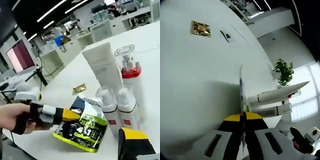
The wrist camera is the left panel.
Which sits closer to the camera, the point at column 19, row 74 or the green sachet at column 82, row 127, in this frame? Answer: green sachet at column 82, row 127
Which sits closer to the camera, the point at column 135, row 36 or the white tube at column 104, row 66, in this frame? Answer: white tube at column 104, row 66
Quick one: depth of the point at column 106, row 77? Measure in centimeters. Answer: 23.6
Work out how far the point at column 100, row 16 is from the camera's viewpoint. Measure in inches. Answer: 183.1
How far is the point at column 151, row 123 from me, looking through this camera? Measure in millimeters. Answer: 219
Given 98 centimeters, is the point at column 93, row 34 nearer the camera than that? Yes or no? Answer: No
